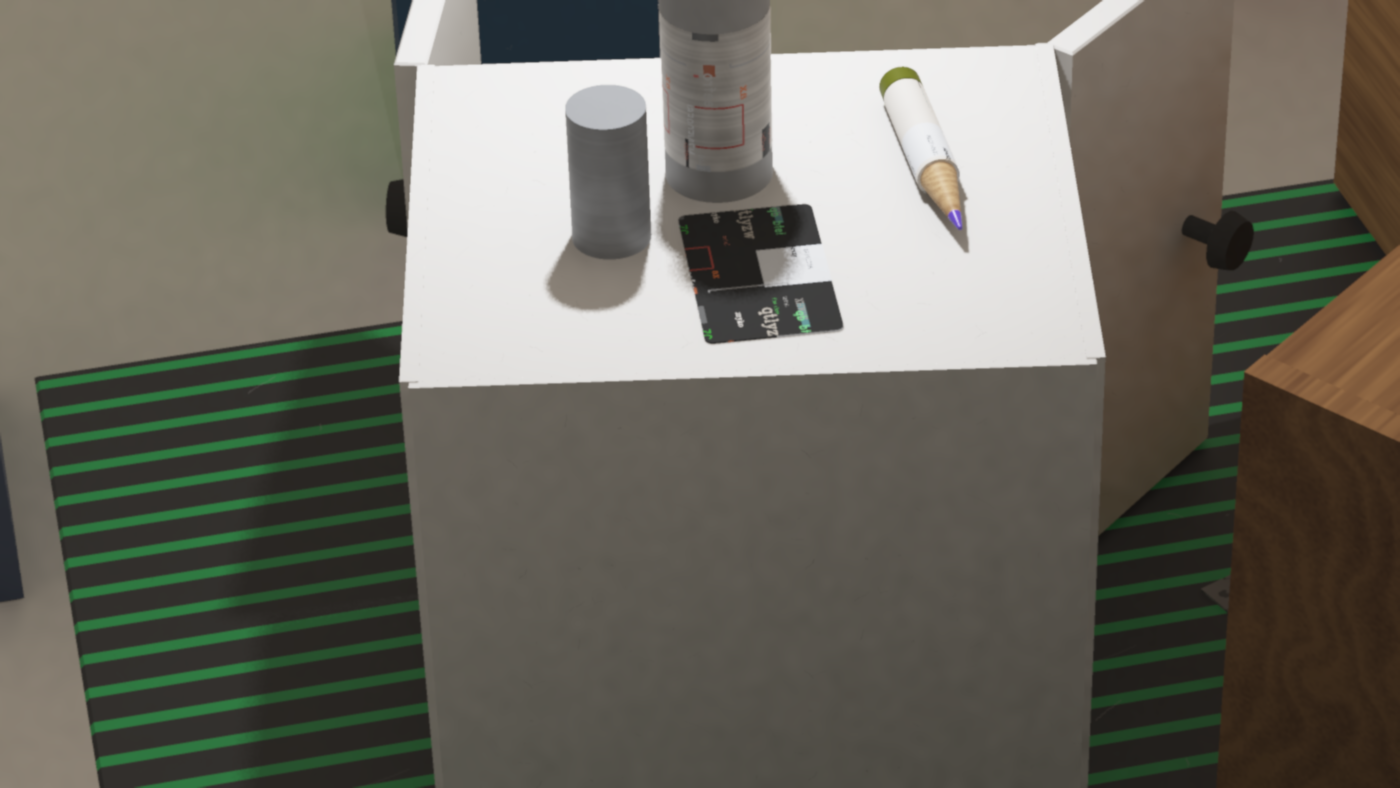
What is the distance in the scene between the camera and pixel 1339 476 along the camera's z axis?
5.197 ft

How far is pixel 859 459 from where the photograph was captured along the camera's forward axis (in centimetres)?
158.8

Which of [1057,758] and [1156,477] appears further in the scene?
[1156,477]

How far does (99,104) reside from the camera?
149.80 inches

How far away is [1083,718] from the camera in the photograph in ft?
5.501

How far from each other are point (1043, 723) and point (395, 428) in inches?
18.14

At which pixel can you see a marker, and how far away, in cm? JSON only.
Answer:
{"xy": [922, 139], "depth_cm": 165.6}

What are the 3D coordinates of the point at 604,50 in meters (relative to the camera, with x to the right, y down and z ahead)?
(-0.082, -0.297, 3.567)

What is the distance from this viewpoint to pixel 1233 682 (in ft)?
5.522

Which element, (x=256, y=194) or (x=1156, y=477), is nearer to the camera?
(x=1156, y=477)

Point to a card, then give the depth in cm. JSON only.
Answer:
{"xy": [759, 274], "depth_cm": 161.3}

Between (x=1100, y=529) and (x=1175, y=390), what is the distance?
0.245ft

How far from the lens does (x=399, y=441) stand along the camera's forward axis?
2005 millimetres

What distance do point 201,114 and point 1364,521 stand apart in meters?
2.333

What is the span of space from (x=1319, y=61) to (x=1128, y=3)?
2085 mm

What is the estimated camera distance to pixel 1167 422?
1.944 metres

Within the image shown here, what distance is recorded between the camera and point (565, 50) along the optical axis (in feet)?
11.672

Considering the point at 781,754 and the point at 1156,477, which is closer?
the point at 781,754

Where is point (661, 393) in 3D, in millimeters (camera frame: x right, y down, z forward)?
(-15, 0, 1566)
